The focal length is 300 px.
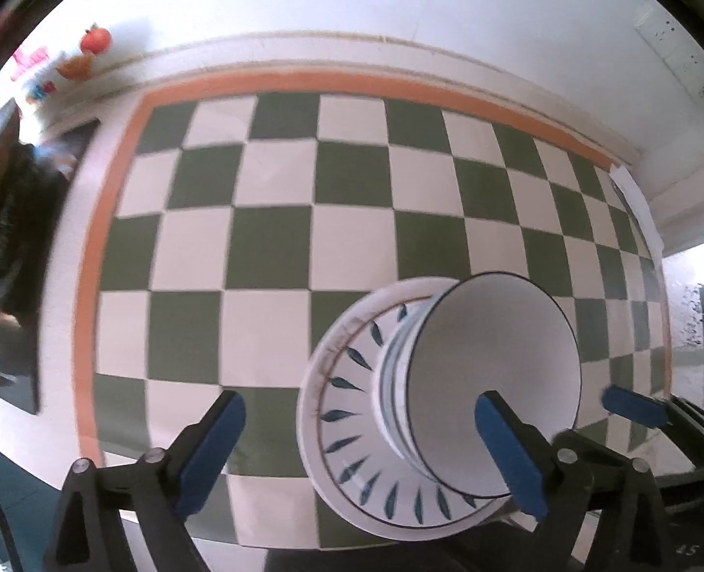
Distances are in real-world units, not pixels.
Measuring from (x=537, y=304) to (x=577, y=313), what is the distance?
220 mm

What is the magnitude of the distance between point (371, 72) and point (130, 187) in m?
0.33

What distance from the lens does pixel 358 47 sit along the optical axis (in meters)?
0.30

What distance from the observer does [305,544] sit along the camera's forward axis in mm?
195

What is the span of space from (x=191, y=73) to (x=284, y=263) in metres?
0.33

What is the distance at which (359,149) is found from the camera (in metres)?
0.29

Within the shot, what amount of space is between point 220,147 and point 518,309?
31.0 centimetres

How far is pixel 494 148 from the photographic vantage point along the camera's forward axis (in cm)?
32.4

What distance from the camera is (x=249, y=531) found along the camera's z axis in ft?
0.63

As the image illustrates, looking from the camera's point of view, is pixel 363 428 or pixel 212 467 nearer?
pixel 212 467

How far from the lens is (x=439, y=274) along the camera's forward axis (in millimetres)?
270

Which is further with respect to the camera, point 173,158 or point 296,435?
point 173,158

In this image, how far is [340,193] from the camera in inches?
10.92

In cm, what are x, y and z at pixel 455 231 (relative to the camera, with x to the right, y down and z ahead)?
(10.3, -5.5, 28.4)

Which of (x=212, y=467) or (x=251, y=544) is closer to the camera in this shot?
(x=212, y=467)

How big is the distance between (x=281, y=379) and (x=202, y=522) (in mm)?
168

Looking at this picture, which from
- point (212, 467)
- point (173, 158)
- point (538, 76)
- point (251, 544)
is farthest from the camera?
point (538, 76)

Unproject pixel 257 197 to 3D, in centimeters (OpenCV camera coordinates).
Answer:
(-8.9, -8.4, 26.6)

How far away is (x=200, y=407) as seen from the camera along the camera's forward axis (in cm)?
21.6

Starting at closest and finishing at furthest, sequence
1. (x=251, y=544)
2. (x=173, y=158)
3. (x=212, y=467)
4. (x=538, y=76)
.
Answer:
(x=212, y=467)
(x=251, y=544)
(x=173, y=158)
(x=538, y=76)

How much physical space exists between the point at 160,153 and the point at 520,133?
0.47 m

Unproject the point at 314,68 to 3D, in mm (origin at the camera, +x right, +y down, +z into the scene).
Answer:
(-51, -288, 320)

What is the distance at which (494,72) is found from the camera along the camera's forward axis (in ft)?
1.05
